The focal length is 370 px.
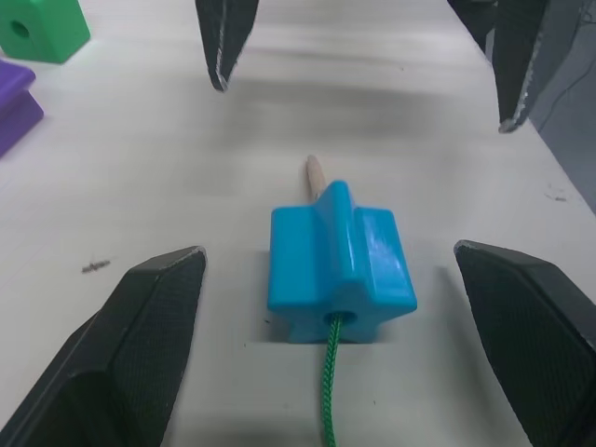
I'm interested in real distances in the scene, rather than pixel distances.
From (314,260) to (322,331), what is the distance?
18mm

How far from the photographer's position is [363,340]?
92 mm

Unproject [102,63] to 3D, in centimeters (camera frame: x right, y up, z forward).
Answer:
(-9.4, 7.6, 17.6)

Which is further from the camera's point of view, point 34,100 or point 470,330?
point 34,100

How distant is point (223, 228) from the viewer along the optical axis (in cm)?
11.4

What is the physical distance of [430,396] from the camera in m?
0.086

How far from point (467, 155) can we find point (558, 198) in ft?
0.115

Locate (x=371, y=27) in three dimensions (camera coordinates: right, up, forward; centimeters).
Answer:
(4.4, 11.6, 21.7)

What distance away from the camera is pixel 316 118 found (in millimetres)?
155

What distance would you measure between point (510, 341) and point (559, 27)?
2.70 inches

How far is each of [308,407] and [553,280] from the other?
5.7 cm

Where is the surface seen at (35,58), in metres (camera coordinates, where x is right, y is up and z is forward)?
(-0.123, 0.077, 0.170)

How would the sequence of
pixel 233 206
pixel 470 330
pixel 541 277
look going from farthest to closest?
pixel 233 206
pixel 470 330
pixel 541 277

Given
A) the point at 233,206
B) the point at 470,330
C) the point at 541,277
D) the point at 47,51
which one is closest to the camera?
the point at 541,277

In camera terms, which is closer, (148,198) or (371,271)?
(371,271)

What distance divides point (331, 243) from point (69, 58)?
6.81 inches

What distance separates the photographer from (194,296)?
0.092m

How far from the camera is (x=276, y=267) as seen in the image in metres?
0.082

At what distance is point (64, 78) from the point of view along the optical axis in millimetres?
165

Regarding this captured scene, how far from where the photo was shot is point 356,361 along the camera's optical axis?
0.090 m

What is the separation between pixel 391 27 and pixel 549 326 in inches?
8.12

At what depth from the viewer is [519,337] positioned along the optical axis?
0.072 m

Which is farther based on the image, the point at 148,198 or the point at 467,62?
the point at 467,62
